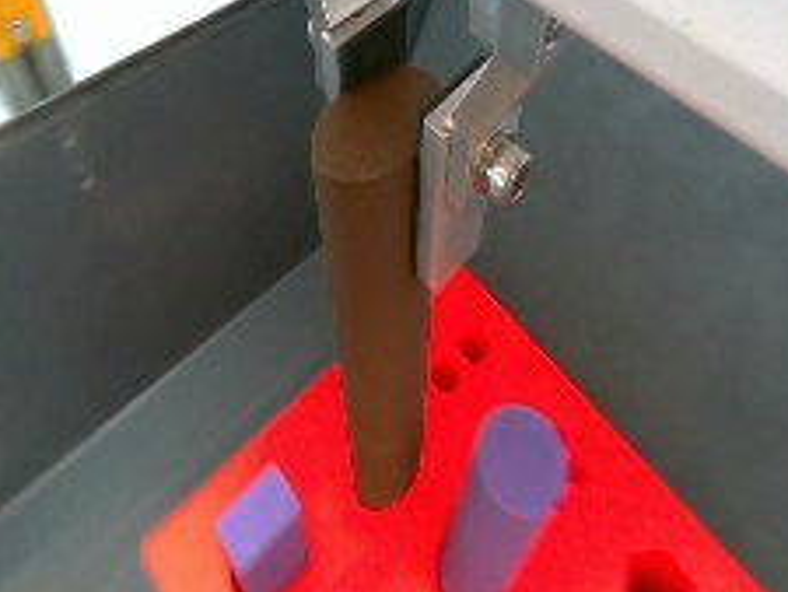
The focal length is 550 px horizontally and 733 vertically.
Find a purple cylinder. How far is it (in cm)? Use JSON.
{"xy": [516, 474], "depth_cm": 19.1}
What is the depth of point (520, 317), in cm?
37.8
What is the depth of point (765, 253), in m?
0.299
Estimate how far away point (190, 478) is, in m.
0.343
